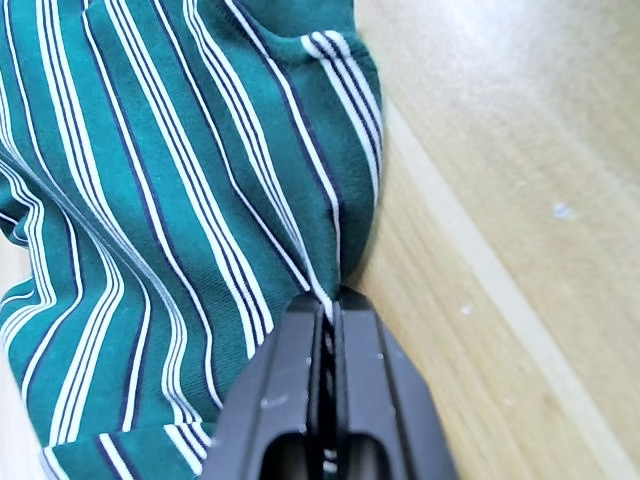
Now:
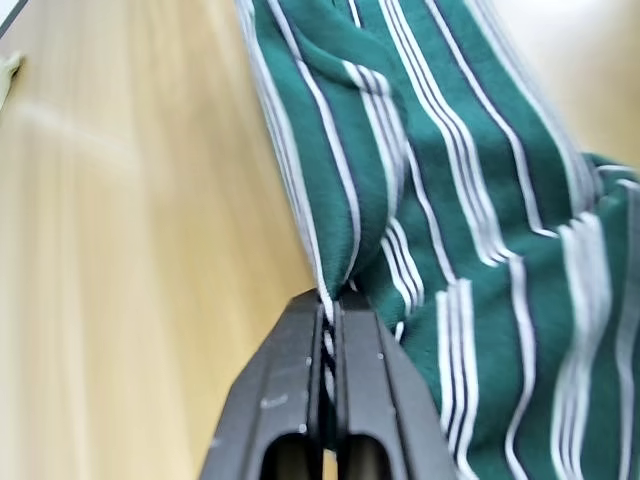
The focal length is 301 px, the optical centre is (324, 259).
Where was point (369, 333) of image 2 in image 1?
on the gripper
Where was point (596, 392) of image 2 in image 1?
out of view
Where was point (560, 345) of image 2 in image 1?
out of view
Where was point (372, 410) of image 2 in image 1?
on the gripper
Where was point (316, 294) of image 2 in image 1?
on the gripper
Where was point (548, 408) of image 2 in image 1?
out of view
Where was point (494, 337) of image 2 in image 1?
out of view
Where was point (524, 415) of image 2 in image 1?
out of view
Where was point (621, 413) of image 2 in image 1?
out of view
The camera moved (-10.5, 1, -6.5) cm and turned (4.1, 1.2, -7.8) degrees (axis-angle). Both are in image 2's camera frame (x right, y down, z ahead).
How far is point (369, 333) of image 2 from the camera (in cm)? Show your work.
Same point in image 1: it moves with the camera, so can't triangulate
Estimated depth ~ 7.0 cm
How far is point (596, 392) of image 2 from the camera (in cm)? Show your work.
Same point in image 1: out of view, so can't triangulate
Estimated depth ~ 10.3 cm
